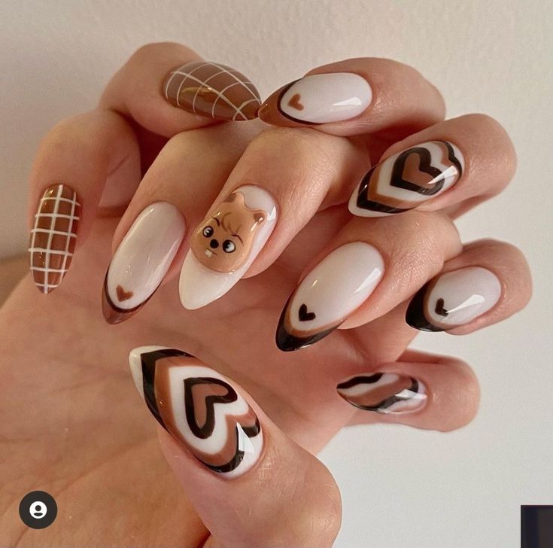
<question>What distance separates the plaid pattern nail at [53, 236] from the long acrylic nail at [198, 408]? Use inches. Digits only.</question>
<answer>1.6</answer>
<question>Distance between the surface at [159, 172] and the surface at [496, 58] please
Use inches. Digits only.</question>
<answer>2.7</answer>
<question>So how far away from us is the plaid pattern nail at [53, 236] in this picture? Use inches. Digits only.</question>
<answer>5.5</answer>
